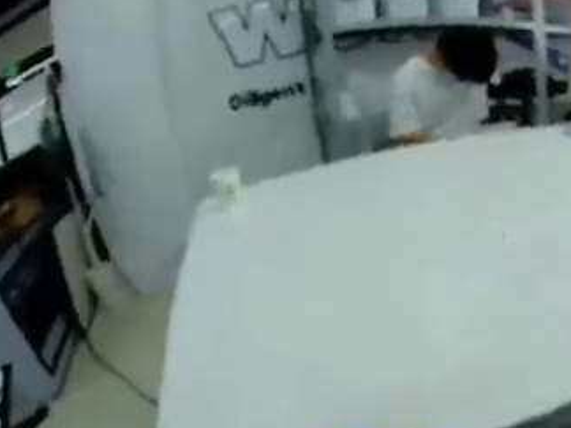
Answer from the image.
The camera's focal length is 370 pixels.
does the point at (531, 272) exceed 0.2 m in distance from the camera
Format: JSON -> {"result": true}
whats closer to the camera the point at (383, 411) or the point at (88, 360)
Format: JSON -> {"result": "point at (383, 411)"}
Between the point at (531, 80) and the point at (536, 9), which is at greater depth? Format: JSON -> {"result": "point at (531, 80)"}
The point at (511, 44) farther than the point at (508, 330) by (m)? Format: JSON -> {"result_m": 2.20}
